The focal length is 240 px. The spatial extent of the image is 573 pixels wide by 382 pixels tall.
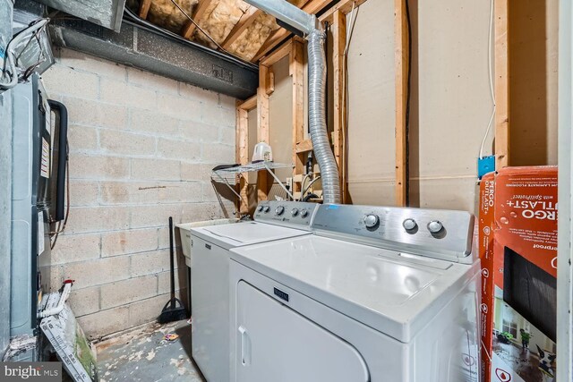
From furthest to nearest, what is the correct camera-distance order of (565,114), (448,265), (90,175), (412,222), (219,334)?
(90,175)
(219,334)
(412,222)
(448,265)
(565,114)

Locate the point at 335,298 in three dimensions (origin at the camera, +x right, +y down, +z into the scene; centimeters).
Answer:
(12, 27, 61)

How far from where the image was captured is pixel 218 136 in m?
2.53

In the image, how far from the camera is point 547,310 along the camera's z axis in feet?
2.68

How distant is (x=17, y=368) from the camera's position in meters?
1.17

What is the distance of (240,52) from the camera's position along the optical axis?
224 cm

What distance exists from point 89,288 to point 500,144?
278cm

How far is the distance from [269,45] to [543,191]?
84.8 inches

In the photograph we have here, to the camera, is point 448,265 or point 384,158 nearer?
point 448,265

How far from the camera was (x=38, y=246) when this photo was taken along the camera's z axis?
130 centimetres

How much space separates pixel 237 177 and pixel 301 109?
109 cm

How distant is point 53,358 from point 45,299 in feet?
1.27

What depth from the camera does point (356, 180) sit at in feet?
5.52

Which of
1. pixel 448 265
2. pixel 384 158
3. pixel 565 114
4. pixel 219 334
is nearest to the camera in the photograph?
pixel 565 114

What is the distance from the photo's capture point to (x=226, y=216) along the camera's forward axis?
2.61m

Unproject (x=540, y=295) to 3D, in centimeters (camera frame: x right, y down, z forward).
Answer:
(89, 37, 84)

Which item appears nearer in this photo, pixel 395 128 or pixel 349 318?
pixel 349 318

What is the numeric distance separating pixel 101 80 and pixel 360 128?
81.6 inches

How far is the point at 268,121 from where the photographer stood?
238 centimetres

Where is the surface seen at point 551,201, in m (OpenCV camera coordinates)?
(0.86, 0.03, 0.77)

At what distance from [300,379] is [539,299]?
88cm

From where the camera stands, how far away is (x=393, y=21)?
1.47m

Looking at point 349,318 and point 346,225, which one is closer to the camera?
point 349,318
